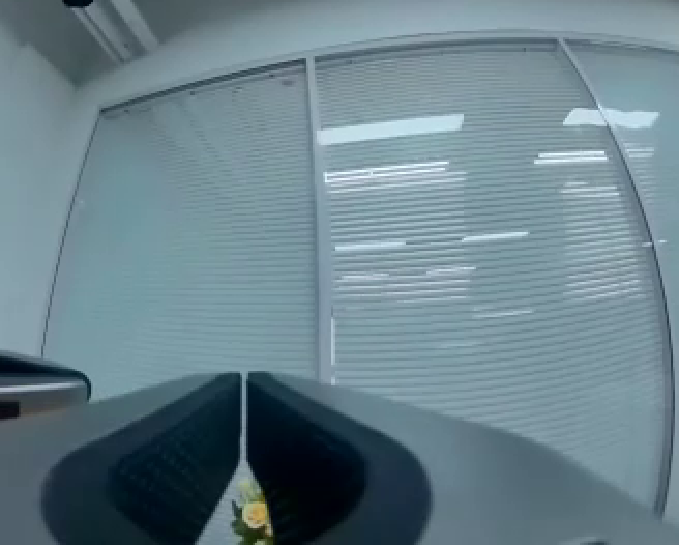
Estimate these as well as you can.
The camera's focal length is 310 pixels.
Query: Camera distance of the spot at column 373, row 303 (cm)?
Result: 89.8
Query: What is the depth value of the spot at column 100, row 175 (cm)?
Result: 100.2
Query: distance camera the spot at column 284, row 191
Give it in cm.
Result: 97.9
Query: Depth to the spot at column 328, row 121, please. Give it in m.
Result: 1.027
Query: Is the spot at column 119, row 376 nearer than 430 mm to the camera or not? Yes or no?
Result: no
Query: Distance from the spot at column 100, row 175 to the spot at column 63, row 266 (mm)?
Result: 425
